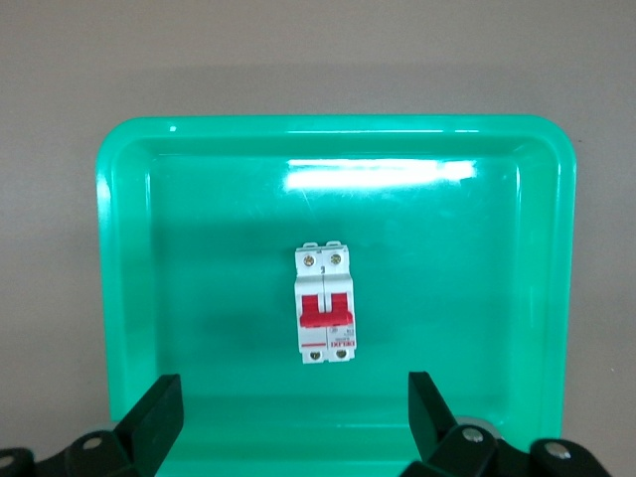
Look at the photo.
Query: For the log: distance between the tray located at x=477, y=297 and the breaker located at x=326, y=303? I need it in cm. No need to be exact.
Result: Approximately 14 cm.
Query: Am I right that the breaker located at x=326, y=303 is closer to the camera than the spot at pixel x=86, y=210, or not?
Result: Yes.
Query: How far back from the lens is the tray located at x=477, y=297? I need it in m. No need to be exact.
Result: Approximately 0.30 m.
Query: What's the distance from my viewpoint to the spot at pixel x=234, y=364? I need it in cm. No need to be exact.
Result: Approximately 31 cm.
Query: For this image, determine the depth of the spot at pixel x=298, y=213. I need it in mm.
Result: Approximately 294 mm.
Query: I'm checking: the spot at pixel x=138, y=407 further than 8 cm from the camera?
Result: Yes.
